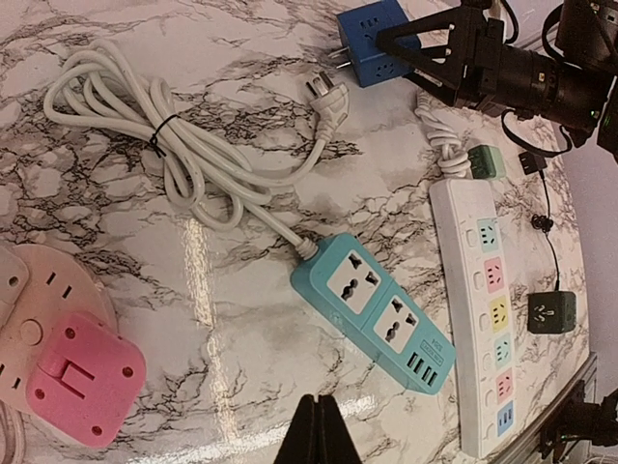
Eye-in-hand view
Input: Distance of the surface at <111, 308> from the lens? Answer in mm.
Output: around 168mm
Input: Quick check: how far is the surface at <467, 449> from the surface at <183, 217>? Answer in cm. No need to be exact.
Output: around 36cm
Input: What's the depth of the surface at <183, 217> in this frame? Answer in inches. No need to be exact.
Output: around 8in
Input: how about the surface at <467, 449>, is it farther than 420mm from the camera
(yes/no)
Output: no
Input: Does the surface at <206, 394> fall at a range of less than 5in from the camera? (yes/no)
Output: no
